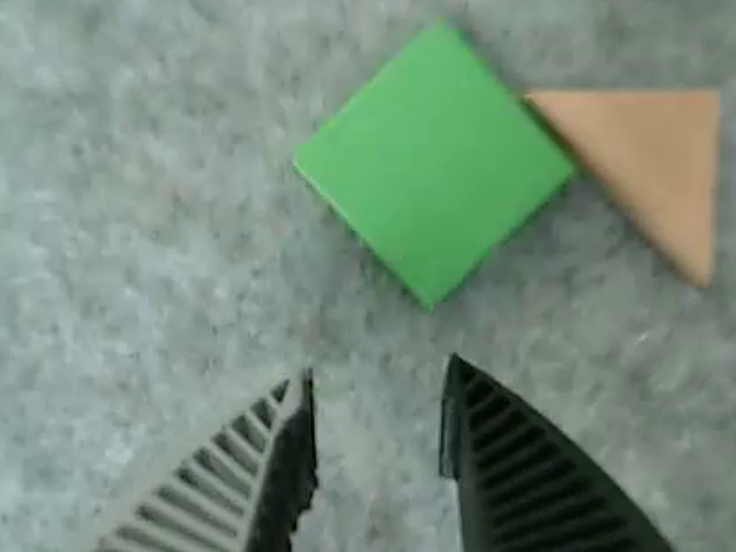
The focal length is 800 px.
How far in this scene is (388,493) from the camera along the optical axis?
0.496ft

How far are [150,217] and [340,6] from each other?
49mm

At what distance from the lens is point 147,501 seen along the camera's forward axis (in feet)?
0.318

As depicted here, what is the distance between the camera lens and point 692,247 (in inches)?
5.55

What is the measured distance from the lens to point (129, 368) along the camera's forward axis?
14.6 centimetres

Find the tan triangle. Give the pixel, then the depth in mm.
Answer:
(649,165), 139 mm

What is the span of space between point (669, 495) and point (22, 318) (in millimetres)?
124

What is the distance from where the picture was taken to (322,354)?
0.484ft

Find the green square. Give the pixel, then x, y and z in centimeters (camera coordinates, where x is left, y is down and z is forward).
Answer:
[434,161], at (-1.1, -1.9, 13.5)

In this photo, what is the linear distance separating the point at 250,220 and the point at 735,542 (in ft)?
0.369

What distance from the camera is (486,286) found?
14.8cm

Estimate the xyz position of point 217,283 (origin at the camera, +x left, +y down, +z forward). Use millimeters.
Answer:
(27, 1, 145)

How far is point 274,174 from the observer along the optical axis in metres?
0.144

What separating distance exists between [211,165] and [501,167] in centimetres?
5.0

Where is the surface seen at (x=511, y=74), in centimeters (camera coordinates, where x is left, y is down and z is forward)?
(-2.6, -3.6, 14.5)

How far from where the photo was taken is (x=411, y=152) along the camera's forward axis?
134 millimetres
